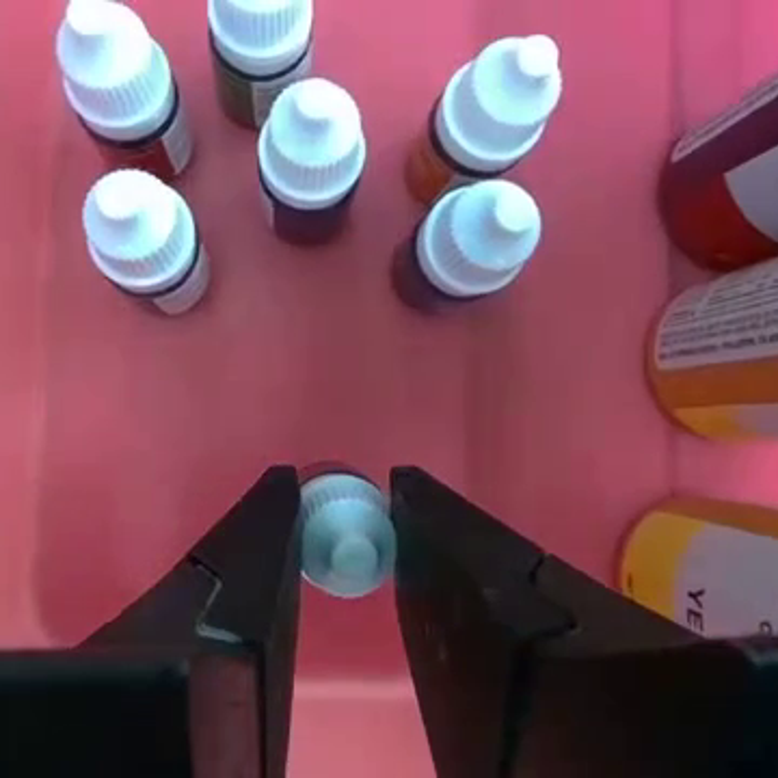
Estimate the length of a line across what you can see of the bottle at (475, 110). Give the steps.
True size: about 1.8 cm
Edge pixels: (447, 82), (522, 157)
Size in pixels = sqrt((522 - 447)^2 + (157 - 82)^2) = 106 px
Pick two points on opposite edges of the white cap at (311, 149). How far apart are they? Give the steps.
True size: about 2.1 cm
Edge pixels: (311, 78), (311, 208)
Size in pixels = 208 - 78 = 130 px
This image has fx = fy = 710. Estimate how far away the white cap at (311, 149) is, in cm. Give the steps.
Distance from the camera = focal length * true size / size in pixels = 710 * 2.1 / 130 = 11.5 cm
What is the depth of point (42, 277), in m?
0.15
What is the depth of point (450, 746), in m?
0.08
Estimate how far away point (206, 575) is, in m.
0.07
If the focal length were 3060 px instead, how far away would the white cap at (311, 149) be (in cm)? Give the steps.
Distance from the camera = focal length * true size / size in pixels = 3060 * 2.1 / 130 = 49.4 cm
